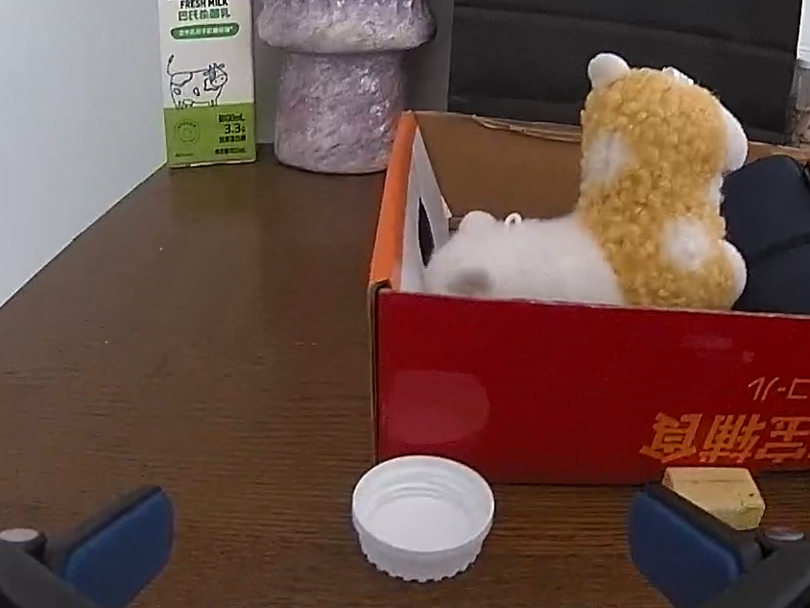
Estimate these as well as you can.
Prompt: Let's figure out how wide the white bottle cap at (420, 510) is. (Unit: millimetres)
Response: 40 millimetres

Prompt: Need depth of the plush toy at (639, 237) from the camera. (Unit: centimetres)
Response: 25 centimetres

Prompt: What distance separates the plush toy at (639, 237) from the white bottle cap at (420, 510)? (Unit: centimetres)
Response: 12 centimetres

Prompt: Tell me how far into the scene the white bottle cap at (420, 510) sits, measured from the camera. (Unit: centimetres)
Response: 20 centimetres

